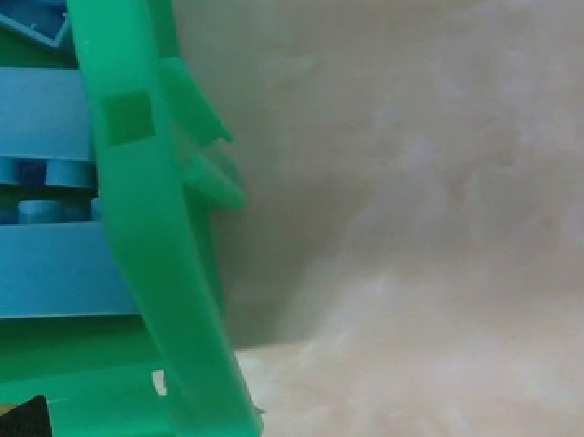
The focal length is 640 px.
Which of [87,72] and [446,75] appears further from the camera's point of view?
[446,75]

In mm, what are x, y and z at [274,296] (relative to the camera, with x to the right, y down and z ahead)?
(-4, 19, 162)

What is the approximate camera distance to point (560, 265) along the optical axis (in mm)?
155

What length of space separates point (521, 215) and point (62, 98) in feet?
0.36

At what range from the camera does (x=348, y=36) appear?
165 millimetres

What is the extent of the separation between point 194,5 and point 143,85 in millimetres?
91

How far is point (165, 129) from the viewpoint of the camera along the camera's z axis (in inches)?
3.48

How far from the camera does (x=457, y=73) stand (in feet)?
0.53

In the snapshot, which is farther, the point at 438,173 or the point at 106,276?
the point at 438,173

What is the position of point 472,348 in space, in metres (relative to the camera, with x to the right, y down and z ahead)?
(0.044, 0.032, 0.156)

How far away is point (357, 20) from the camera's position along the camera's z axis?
0.17 meters

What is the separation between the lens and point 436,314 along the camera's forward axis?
157mm

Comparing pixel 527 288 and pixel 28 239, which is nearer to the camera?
pixel 28 239

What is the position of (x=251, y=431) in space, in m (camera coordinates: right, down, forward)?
(-0.008, 0.040, 0.123)

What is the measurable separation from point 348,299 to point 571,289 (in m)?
0.06

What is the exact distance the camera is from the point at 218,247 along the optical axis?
16.4 centimetres

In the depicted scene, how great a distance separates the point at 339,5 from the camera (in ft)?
0.55

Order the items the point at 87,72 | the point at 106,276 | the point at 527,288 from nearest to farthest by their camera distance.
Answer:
the point at 87,72, the point at 106,276, the point at 527,288

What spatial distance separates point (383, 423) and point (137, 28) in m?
0.11

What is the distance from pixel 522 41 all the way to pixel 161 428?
12.6 centimetres

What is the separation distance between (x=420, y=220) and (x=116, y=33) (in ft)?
0.31

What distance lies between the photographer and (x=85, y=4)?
0.09 metres

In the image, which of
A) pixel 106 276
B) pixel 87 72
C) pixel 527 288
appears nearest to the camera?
pixel 87 72
